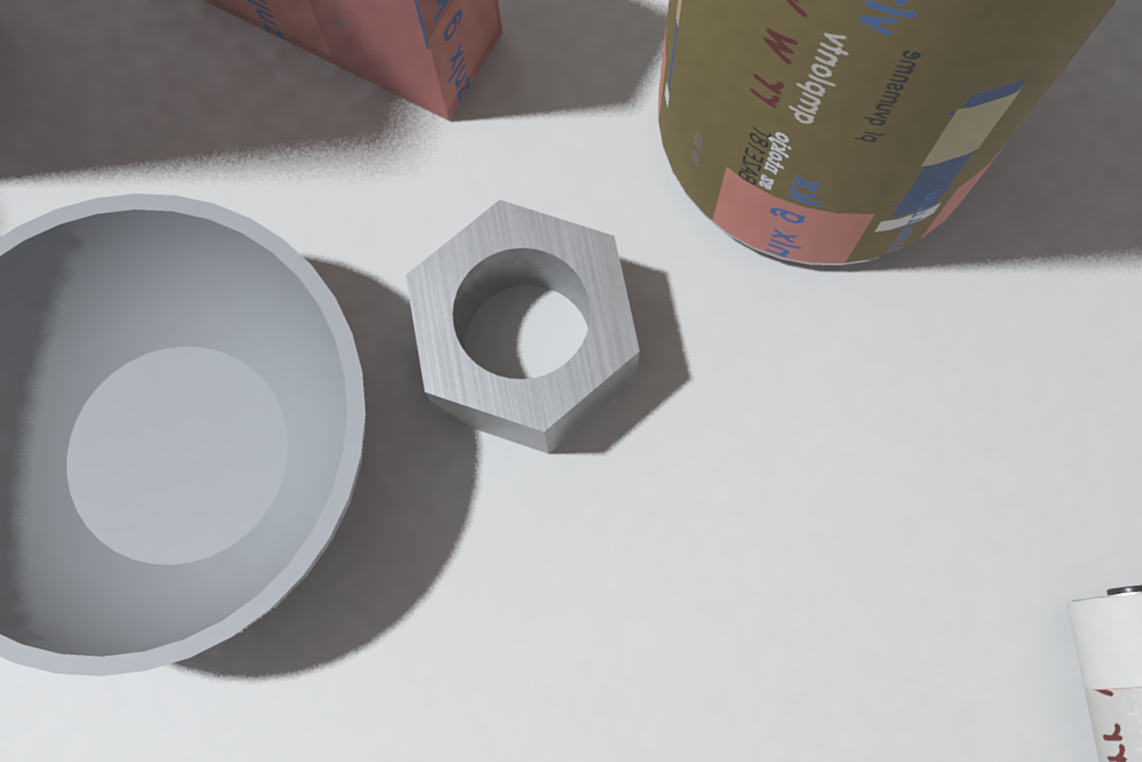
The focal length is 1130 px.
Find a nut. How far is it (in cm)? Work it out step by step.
Location: (495, 269)
Endpoints: (495, 202), (549, 452)
Size in pixels = sqrt((549 - 495)^2 + (452 - 202)^2) = 256 px
Actual size: about 4.7 cm
Distance from the camera = focal length * actual size / size in pixels = 1130 * 4.7 / 256 = 20.7 cm
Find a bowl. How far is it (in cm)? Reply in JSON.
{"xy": [163, 430], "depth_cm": 21.5}
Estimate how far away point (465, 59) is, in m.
0.23
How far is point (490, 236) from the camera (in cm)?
20.6
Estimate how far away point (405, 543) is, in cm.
21.3
